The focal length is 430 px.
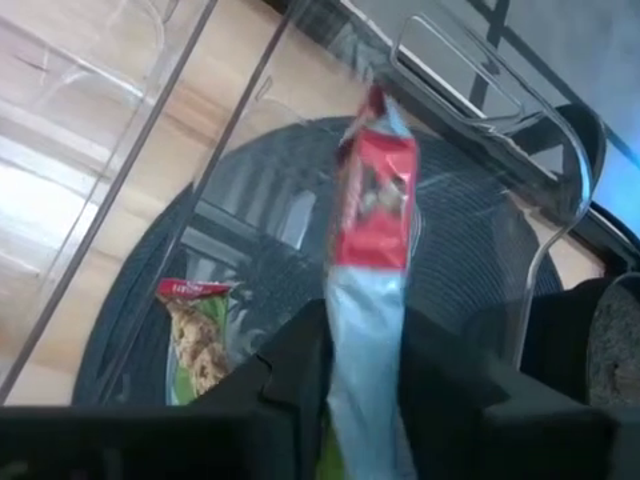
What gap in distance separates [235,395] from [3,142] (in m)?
0.187

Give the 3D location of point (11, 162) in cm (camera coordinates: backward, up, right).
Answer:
(-18.5, 3.4, -13.3)

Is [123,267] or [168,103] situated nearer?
[123,267]

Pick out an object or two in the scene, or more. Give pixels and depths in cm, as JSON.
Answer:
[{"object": "red-and-silver granola bar", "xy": [371, 228], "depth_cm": 8.5}]

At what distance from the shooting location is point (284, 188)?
0.247m

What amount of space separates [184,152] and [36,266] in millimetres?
86

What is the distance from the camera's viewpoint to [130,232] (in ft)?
0.676

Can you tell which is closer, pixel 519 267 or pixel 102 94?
pixel 102 94

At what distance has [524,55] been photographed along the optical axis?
174.6cm

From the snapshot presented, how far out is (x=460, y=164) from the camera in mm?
326

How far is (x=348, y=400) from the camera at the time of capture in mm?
81

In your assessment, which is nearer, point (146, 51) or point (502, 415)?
point (502, 415)

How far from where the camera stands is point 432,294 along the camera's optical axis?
0.296m

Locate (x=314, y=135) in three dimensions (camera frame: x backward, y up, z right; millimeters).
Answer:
(-264, 64, -4)

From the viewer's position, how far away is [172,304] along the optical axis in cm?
19.7

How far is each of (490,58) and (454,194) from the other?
0.363 feet

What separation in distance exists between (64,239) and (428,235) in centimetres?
21.9

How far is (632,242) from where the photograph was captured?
39.9cm
